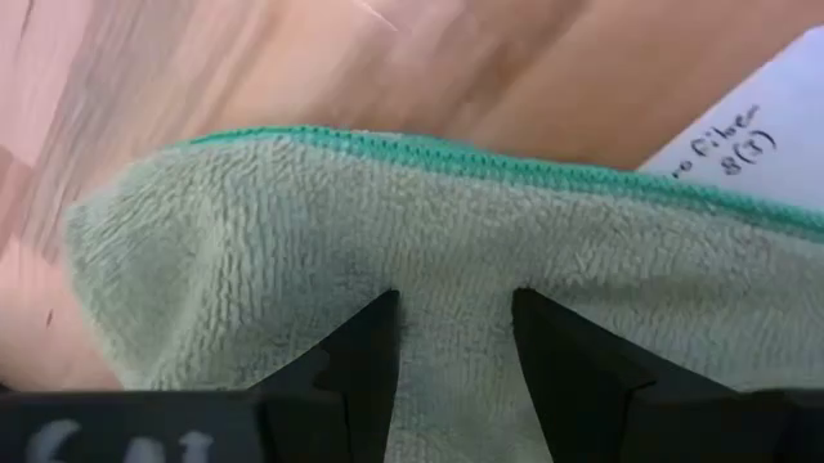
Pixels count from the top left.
- If the robot shifts sideways to the camera's left, does it go toward or away from the white paper label at (755, 135)?
- away from
- If this photo were cut into a left photo and a right photo, which one, left or right, would the white paper label at (755, 135) mostly be missing from?
- left
